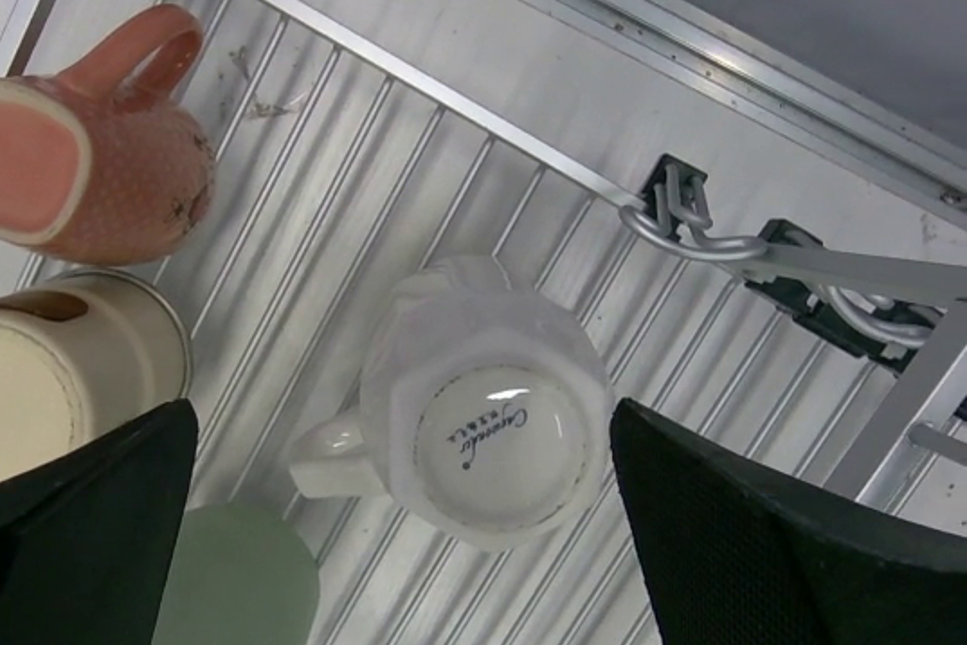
Q1. Starting at the handle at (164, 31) and applying the offset to the white cup at (476, 424) twice, on which side of the white cup at (476, 424) do you land, right or left?
A1. right

Q2. Suppose the camera faces due south. Is the handle on the east or west side of the white cup at (476, 424)?
A2. east

Q3. After releasing the salmon-pink cup at (80, 163), which way in the camera image should the wrist move to get to the green cup at (240, 595), left or right?
A3. right

Q4. For a person facing the camera, which one is on their left, the green cup at (240, 595) or the salmon-pink cup at (80, 163)?
A4. the green cup

Q5. Which of the white cup at (476, 424) or the handle leaves more empty space between itself and the bottom of the image?
A5. the handle

